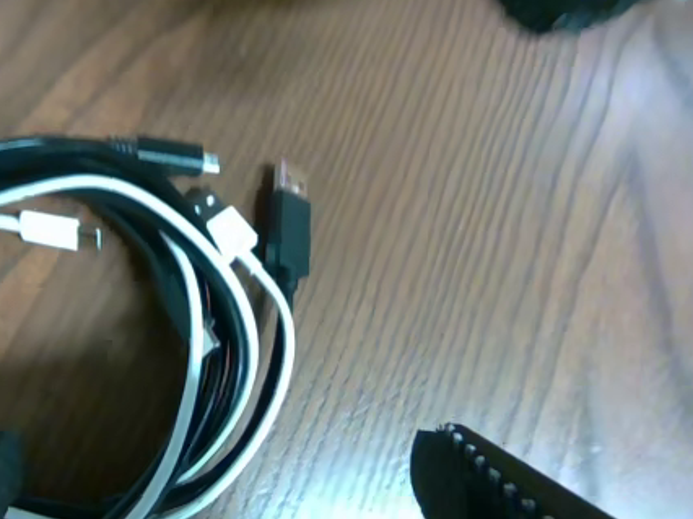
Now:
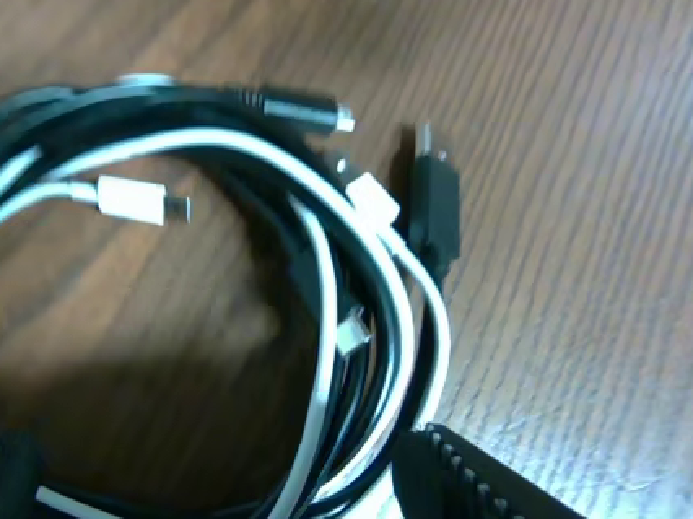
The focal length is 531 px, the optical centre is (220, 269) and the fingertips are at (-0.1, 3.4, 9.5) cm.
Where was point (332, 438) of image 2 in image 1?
[193, 431]
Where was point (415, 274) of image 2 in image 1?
[270, 291]
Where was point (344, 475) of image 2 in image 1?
[203, 462]
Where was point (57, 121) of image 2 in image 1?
out of view
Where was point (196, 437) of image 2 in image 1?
[86, 434]
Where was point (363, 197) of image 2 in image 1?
[225, 229]
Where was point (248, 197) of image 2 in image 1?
[128, 231]
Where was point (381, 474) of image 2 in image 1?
[235, 459]
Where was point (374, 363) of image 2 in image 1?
[228, 369]
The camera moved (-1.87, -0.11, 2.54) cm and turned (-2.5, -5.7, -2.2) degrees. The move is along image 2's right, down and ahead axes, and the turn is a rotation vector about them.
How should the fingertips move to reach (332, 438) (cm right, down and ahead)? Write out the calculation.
In image 1: (193, 431)
Lens distortion: small
Without the rotation = (193, 431) rotated by (2.5, 5.7, 2.2) degrees = (240, 406)
Disparity in x = 240 - 332 = -92 px
Pixels from centre = 240 - 220 = 20 px
Depth = (focal length * move right - pixels from centre * move ahead) / disparity = (531 * (-1.87) - 20 * 2.54) / (-92) = (-992.97 - 50.8) / (-92) = -1043.77 / (-92) = 11.3 cm
Right of the camera = (x - centre x) * depth / focal length = (332 - 220) * 11.3 / 531 = 2.4 cm
Down from the camera = (y - centre y) * depth / focal length = (438 - 269) * 11.3 / 531 = 3.6 cm
Offset = (right, down, depth) - fingertips = (2.4, 3.6, 11.3) - (-0.1, 3.4, 9.5) = (2.5, 0.2, 1.8) cm
Is that point where the fingertips would close? maybe
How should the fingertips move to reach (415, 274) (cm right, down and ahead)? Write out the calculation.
In image 1: (270, 291)
Lens distortion: small
Without the rotation = (270, 291) rotated by (2.5, 5.7, 2.2) degrees = (323, 271)
Disparity in x = 323 - 415 = -92 px
Pixels from centre = 323 - 220 = 103 px
Depth = (focal length * move right - pixels from centre * move ahead) / disparity = (531 * (-1.87) - 103 * 2.54) / (-92) = (-992.97 - 261.62) / (-92) = -1254.59 / (-92) = 13.6 cm
Right of the camera = (x - centre x) * depth / focal length = (415 - 220) * 13.6 / 531 = 5.0 cm
Down from the camera = (y - centre y) * depth / focal length = (274 - 269) * 13.6 / 531 = 0.1 cm
Offset = (right, down, depth) - fingertips = (5.0, 0.1, 13.6) - (-0.1, 3.4, 9.5) = (5.1, -3.3, 4.1) cm
Is that point where the fingertips would close? no
